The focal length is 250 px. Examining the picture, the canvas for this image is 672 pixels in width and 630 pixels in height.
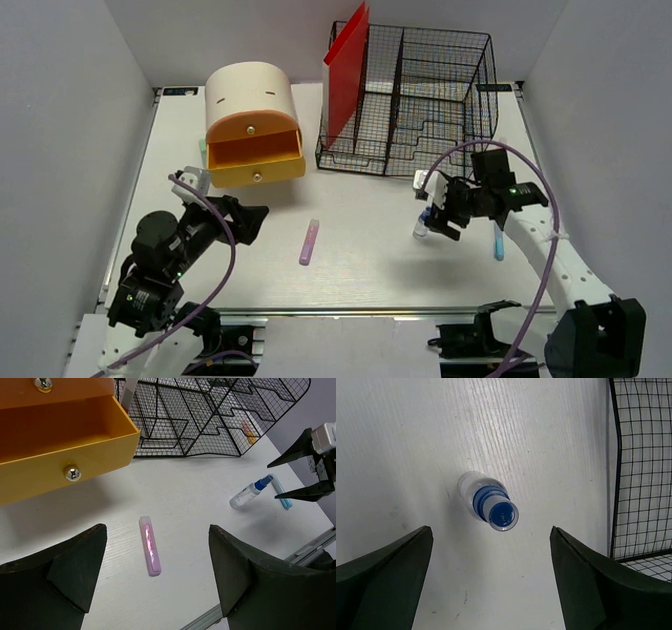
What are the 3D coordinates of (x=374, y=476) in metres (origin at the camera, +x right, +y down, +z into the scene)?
(-0.120, -0.026, 0.234)

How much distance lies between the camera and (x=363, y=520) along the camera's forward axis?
239mm

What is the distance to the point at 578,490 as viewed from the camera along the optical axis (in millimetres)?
286

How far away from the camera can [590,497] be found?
0.291 meters

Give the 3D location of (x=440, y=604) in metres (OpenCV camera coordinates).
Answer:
(-0.069, 0.108, 0.271)

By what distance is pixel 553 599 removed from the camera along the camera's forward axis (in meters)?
0.304

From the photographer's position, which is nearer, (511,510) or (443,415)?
(511,510)

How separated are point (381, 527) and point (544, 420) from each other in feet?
0.642

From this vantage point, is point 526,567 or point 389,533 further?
point 526,567

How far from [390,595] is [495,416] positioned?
7.89 inches

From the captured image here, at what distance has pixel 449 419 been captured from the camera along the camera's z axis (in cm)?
24.1

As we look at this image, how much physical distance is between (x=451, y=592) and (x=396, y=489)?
0.123 metres

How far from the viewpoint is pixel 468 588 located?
0.275 meters

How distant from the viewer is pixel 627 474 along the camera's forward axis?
0.970 feet

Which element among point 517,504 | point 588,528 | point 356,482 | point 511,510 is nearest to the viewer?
point 511,510

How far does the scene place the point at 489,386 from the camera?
0.801 feet

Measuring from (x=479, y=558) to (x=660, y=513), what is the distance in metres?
0.230

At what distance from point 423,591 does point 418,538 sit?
0.164 m

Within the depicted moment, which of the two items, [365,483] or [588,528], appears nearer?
[365,483]

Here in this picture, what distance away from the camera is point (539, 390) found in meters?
0.256

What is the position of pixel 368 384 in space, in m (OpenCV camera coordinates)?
(-0.120, -0.105, 0.220)

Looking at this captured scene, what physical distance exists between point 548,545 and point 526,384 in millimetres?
172

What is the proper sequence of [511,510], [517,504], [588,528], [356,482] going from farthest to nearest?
1. [588,528]
2. [517,504]
3. [356,482]
4. [511,510]
